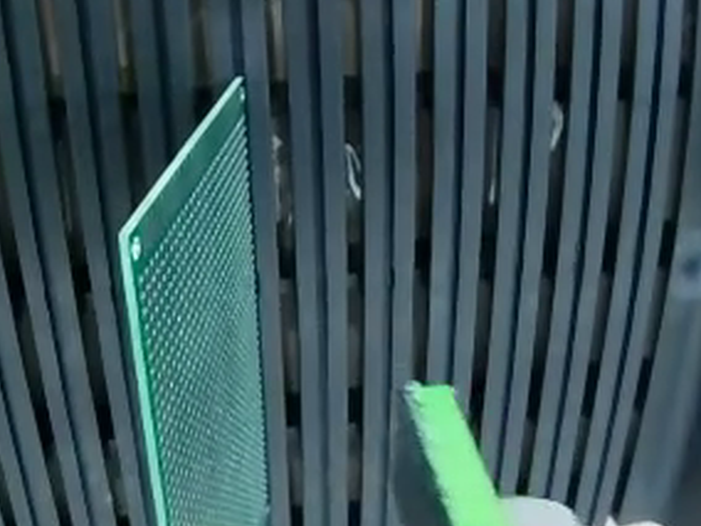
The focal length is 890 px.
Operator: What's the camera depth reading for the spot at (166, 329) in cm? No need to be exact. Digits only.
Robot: 14
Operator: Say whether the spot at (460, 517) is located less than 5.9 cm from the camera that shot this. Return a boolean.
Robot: false
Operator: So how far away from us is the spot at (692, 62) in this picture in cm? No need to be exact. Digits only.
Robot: 20
